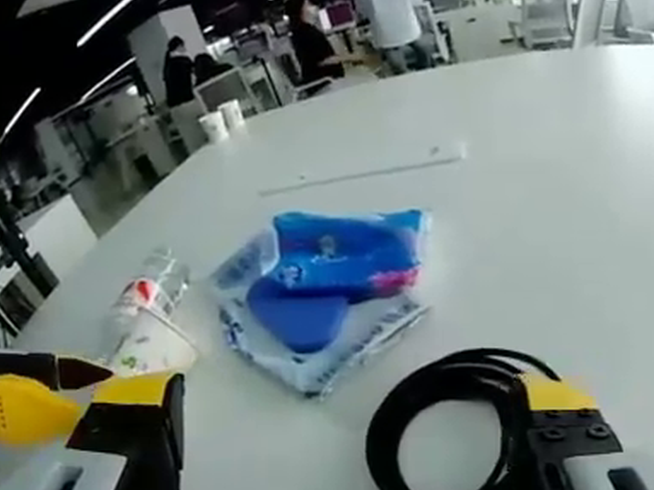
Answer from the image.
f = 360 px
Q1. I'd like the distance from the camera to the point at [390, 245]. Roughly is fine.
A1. Roughly 29 centimetres from the viewpoint.

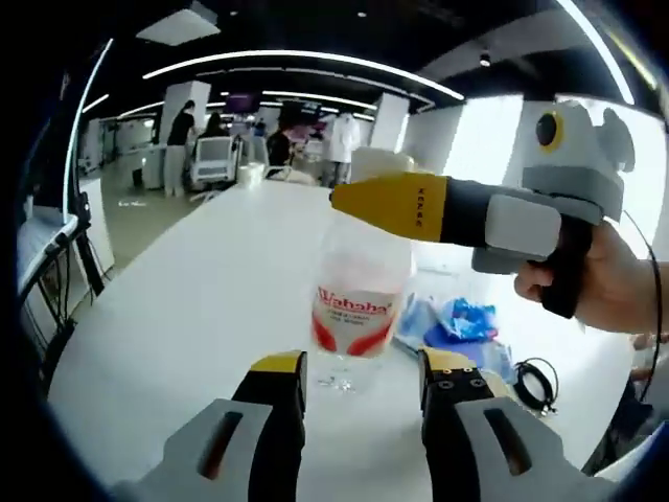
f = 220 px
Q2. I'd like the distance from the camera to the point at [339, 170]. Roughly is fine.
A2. Roughly 259 centimetres from the viewpoint.

